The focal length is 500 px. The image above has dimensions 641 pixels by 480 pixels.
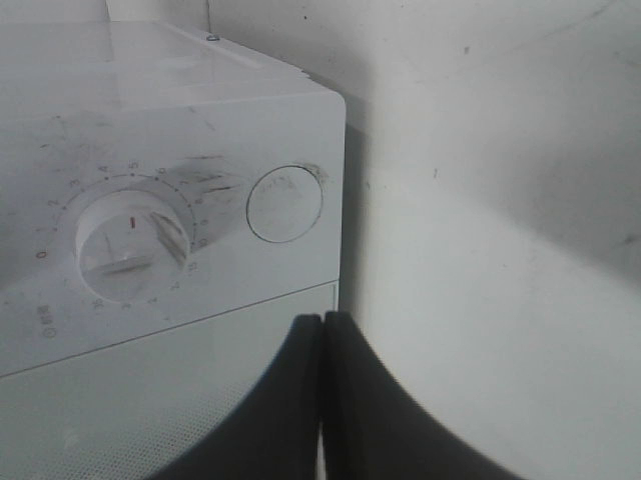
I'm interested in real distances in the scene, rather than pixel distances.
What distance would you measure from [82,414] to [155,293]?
2.79 inches

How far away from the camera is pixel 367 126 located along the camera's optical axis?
230 mm

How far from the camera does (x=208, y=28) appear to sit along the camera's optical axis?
421 mm

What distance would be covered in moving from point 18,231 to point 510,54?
16.7 cm

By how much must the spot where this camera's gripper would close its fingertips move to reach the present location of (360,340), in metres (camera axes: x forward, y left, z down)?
(-0.020, -0.008, -0.007)

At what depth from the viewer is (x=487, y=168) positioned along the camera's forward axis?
0.553 feet

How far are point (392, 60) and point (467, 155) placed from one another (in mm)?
56

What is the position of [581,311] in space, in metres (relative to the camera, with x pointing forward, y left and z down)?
(0.146, -0.075, 0.026)

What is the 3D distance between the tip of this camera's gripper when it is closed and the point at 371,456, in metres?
0.057

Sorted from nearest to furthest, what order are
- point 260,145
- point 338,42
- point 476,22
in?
point 476,22 → point 260,145 → point 338,42

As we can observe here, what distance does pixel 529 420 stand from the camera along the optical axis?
0.171 m

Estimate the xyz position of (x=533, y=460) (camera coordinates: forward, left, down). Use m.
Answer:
(0.173, -0.073, 0.082)

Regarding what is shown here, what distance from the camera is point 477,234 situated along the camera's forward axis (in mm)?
178

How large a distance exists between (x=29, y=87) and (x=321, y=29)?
0.135 m

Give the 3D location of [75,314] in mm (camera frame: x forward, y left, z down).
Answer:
(188, 91, 35)

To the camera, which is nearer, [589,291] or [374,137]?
[589,291]

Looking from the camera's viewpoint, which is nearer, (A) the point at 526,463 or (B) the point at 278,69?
(A) the point at 526,463

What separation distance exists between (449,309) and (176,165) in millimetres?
119

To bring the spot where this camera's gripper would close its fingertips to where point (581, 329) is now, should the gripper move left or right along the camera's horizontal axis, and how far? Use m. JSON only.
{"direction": "right", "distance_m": 0.076}

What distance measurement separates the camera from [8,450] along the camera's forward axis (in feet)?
0.647

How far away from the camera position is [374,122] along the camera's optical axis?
22.4 centimetres

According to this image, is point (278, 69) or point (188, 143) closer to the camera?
point (188, 143)

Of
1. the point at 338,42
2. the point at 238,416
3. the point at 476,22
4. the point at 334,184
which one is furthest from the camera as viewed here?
the point at 338,42

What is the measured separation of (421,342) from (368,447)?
6.35 inches

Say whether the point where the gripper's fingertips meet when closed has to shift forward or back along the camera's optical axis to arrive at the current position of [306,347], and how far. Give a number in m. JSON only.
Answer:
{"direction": "back", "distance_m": 0.023}

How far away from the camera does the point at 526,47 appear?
14.7 cm

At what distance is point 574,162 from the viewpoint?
0.458ft
